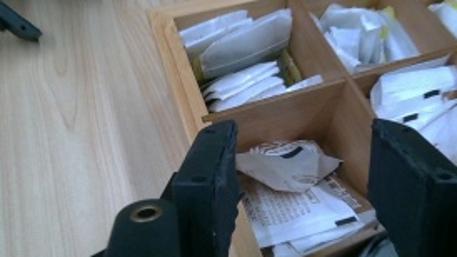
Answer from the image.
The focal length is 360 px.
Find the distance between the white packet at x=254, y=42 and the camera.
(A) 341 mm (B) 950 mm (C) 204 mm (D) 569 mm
(C) 204 mm
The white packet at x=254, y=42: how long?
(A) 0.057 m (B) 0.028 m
(A) 0.057 m
